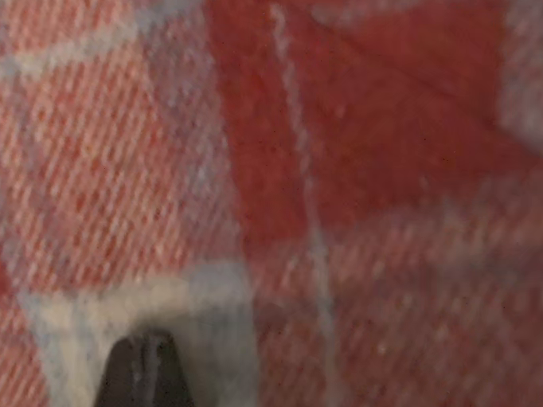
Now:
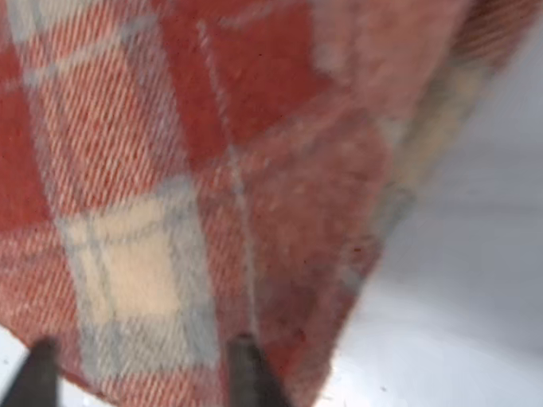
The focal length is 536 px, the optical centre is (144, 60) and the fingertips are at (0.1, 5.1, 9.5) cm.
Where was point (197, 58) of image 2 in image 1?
[267, 71]
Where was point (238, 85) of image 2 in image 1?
[339, 129]
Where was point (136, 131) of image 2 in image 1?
[160, 179]
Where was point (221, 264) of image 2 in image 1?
out of view
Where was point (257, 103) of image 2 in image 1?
[371, 166]
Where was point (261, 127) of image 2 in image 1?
[375, 208]
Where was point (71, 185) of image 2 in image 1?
[49, 252]
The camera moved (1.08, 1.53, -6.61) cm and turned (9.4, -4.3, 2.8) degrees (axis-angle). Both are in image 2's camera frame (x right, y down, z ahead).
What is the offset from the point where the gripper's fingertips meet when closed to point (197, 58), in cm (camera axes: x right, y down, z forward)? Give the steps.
In image 1: (267, 71)
Lens distortion: small
Corrected for the turn = (267, 71) rotated by (-9.4, 4.3, -2.8) degrees = (315, 154)
Shift in x = 315 - 197 = 118 px
Pixels from centre = 315 - 144 = 171 px
Depth = (focal length * move right - pixels from centre * move ahead) / shift = (536 * 1.08 - 171 * (-6.61)) / 118 = (578.88 - (-1130.31)) / 118 = 1709.19 / 118 = 14.5 cm
Right of the camera = (x - centre x) * depth / focal length = (197 - 144) * 14.5 / 536 = 1.4 cm
Down from the camera = (y - centre y) * depth / focal length = (58 - 60) * 14.5 / 536 = -0.1 cm
From the fingertips = (right, down, depth) - fingertips = (1.4, -0.1, 14.5) - (0.1, 5.1, 9.5) = (1.3, -5.2, 5.0) cm
Between the fingers? no
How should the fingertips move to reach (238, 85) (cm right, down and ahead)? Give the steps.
In image 1: (339, 129)
Lens distortion: small
Corrected for the turn = (339, 129) rotated by (-9.4, 4.3, -2.8) degrees = (399, 213)
Shift in x = 399 - 238 = 161 px
Pixels from centre = 399 - 144 = 255 px
Depth = (focal length * move right - pixels from centre * move ahead) / shift = (536 * 1.08 - 255 * (-6.61)) / 161 = (578.88 - (-1685.55)) / 161 = 2264.43 / 161 = 14.1 cm
Right of the camera = (x - centre x) * depth / focal length = (238 - 144) * 14.1 / 536 = 2.5 cm
Down from the camera = (y - centre y) * depth / focal length = (85 - 60) * 14.1 / 536 = 0.7 cm
From the fingertips = (right, down, depth) - fingertips = (2.5, 0.7, 14.1) - (0.1, 5.1, 9.5) = (2.4, -4.4, 4.6) cm
Between the fingers? no
